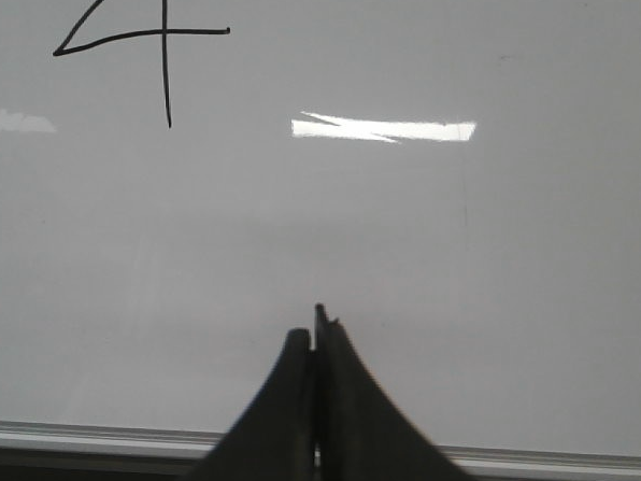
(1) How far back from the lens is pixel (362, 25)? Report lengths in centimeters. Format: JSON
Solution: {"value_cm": 32.0}
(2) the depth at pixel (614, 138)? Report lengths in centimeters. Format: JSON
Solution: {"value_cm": 32.4}
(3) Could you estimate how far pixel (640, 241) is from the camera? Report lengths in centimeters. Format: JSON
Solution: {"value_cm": 33.1}
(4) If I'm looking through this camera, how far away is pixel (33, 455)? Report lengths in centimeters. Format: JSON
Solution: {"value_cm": 36.5}
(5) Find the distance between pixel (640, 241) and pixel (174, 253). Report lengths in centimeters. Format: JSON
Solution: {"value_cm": 29.1}
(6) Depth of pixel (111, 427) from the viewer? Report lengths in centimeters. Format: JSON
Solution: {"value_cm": 35.9}
